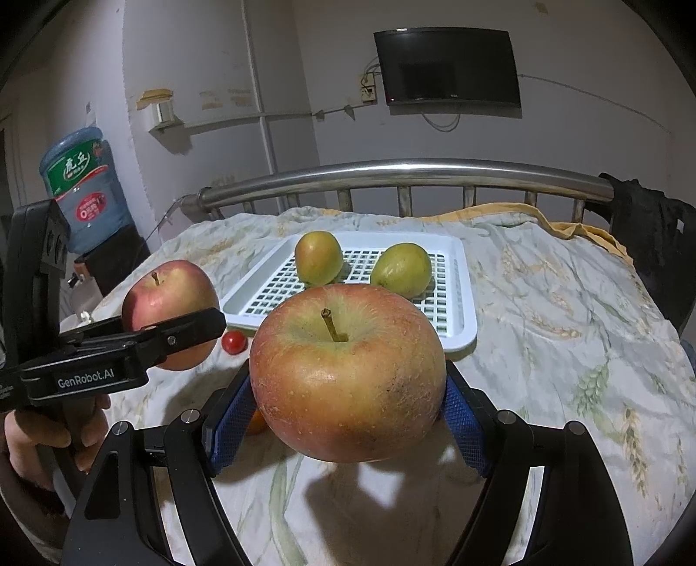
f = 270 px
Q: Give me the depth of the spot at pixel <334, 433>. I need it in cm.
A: 6.7 cm from the camera.
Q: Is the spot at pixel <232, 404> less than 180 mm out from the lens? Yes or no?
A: Yes.
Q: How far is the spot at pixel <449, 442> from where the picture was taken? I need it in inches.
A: Maybe 7.1 in.
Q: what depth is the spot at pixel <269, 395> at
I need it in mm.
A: Maybe 75 mm.
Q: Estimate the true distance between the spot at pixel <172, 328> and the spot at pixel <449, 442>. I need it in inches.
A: Close to 8.4 in.
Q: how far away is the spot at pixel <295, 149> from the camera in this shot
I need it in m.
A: 1.326 m.
